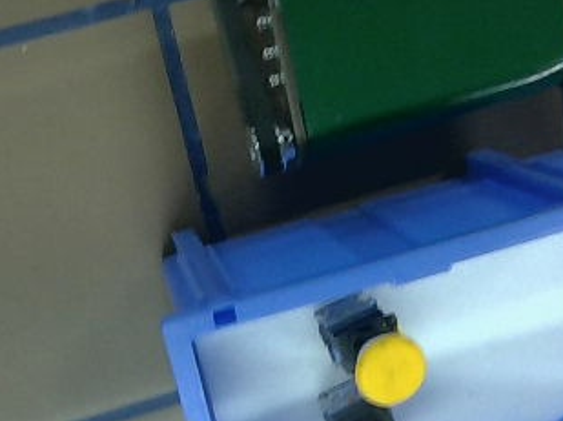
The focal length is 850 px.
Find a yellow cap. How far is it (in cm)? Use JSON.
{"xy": [390, 365], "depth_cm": 47.4}
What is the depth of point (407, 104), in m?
0.443
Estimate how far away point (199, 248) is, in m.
0.480
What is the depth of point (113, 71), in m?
0.485
